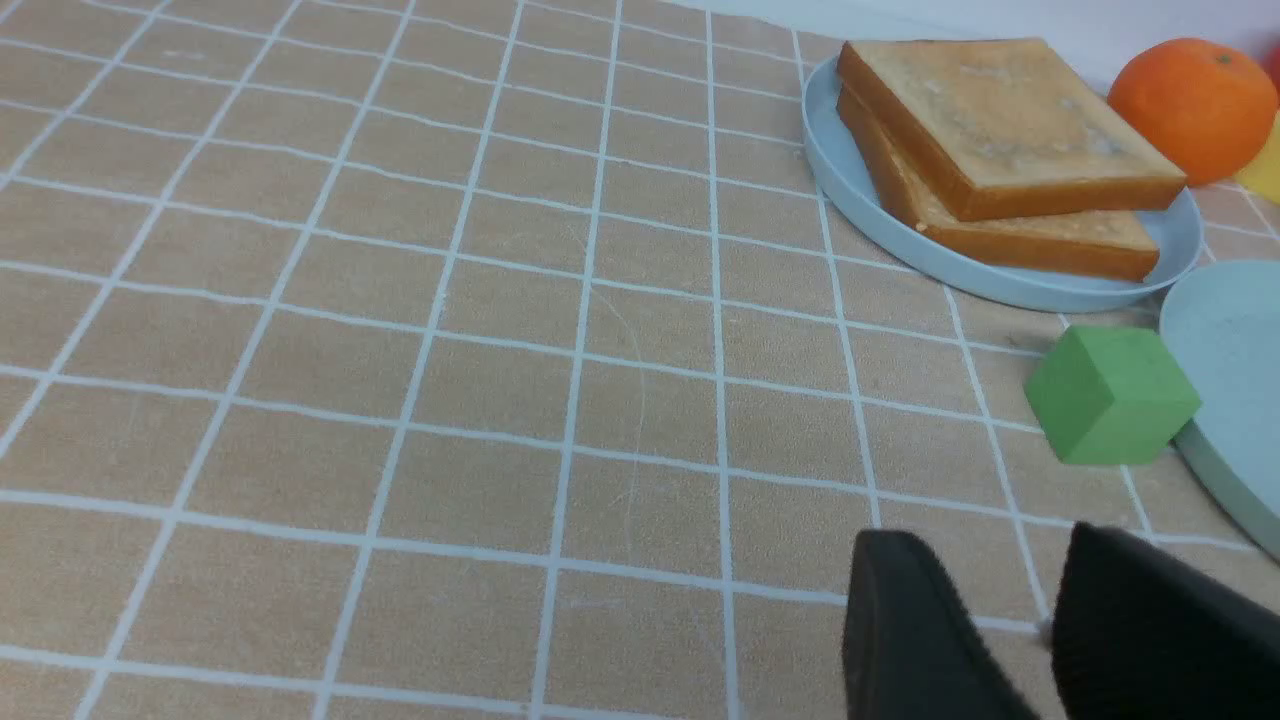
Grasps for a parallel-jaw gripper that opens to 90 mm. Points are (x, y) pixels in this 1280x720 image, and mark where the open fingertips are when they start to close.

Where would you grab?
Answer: [[1035, 340], [1107, 493]]

